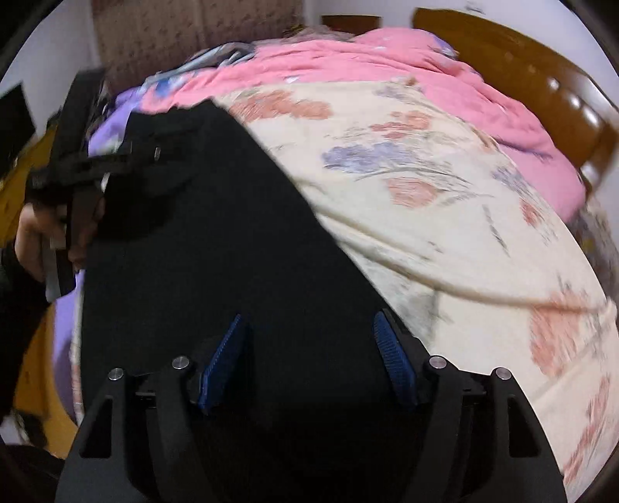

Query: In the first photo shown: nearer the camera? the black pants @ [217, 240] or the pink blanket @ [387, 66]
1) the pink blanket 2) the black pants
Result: 2)
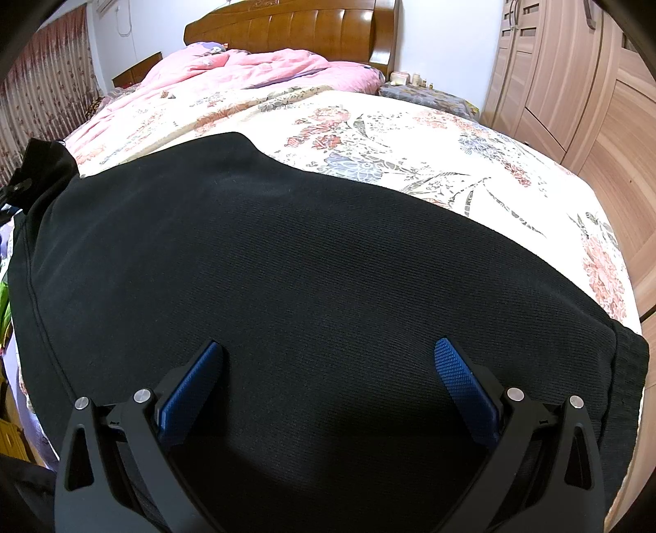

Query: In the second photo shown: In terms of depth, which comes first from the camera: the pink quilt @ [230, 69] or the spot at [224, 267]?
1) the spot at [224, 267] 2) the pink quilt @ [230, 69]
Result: 1)
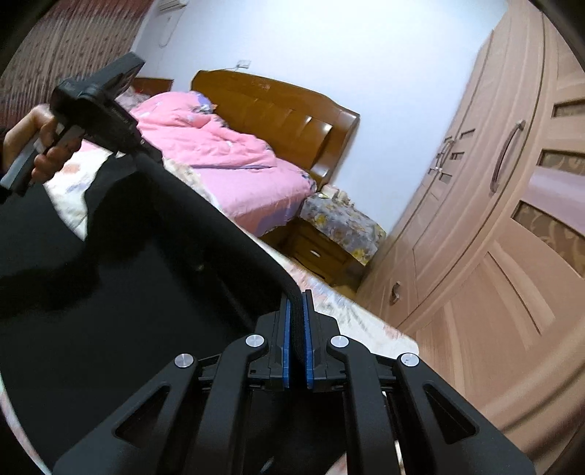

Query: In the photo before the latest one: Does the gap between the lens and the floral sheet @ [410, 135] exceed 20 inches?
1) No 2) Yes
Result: 1)
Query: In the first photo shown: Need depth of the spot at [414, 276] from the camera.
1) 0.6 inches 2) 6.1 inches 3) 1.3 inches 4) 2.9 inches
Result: 2)
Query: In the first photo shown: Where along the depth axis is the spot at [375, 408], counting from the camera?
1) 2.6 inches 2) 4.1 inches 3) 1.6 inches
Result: 2)
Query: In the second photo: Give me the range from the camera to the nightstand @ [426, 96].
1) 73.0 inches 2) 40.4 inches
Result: 2)
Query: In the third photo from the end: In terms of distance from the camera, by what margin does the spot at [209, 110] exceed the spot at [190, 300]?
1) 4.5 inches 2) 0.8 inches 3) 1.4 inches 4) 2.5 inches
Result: 1)
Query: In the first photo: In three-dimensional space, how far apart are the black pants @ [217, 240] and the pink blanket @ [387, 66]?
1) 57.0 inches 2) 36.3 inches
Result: 2)
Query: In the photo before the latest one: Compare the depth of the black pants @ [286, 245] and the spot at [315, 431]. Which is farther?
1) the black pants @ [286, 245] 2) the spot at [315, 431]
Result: 1)
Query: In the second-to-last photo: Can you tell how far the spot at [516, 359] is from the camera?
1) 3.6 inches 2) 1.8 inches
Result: 1)
